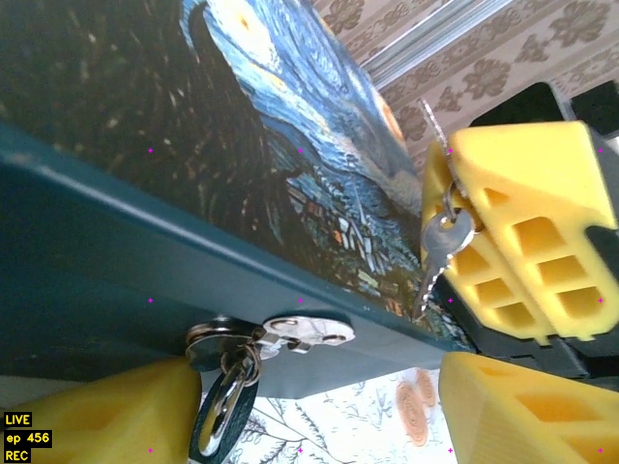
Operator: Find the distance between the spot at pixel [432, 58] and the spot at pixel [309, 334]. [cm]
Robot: 68.7 cm
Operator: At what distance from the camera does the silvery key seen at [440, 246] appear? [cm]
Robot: 9.9 cm
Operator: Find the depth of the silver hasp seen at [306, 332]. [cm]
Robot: 7.3 cm
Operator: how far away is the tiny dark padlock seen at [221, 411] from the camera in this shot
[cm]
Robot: 8.2 cm
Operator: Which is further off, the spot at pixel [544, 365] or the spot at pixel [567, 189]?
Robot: The spot at pixel [544, 365]
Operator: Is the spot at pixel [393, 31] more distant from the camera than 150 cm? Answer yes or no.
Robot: No
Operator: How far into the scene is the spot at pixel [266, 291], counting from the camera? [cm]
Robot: 6.0 cm
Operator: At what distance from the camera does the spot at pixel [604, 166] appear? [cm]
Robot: 8.5 cm
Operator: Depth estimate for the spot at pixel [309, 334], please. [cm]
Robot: 7.4 cm
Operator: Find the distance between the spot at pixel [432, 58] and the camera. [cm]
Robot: 64.5 cm
